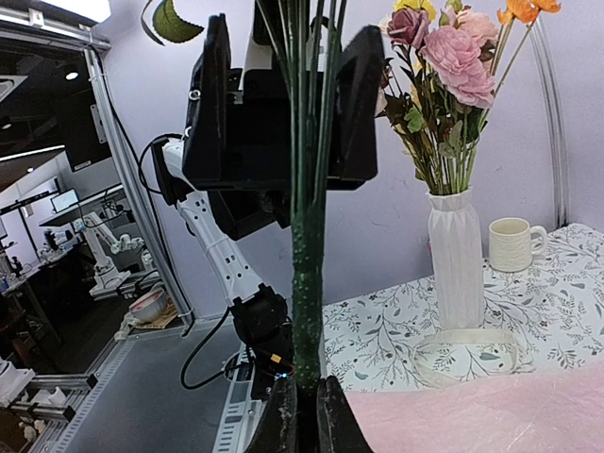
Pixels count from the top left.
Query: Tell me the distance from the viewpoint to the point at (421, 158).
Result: Roughly 0.429 metres
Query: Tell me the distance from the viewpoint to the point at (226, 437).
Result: Roughly 0.398 metres
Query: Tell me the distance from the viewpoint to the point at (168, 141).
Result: Roughly 0.442 metres
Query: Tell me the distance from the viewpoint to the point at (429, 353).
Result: Roughly 0.455 metres
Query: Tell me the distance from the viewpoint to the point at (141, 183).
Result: Roughly 0.670 metres
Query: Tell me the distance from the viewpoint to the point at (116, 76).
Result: Roughly 0.602 metres
